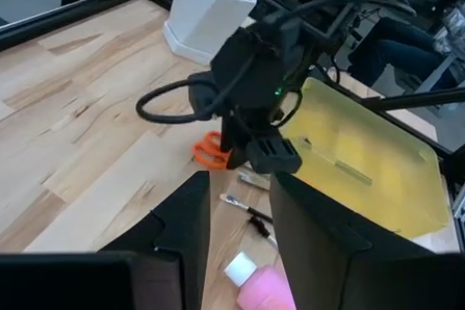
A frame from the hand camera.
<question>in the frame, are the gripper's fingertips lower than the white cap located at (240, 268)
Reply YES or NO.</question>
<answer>NO</answer>
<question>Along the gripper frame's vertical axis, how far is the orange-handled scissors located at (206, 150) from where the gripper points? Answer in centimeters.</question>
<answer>down 12.9 centimeters</answer>
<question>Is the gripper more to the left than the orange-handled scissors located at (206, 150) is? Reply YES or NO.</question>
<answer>NO</answer>
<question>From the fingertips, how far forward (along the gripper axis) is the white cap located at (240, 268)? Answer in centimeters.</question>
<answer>16.7 centimeters</answer>
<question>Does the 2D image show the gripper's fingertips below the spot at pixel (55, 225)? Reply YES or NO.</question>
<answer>NO</answer>
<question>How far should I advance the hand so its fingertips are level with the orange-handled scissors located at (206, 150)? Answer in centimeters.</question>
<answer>32.5 centimeters</answer>
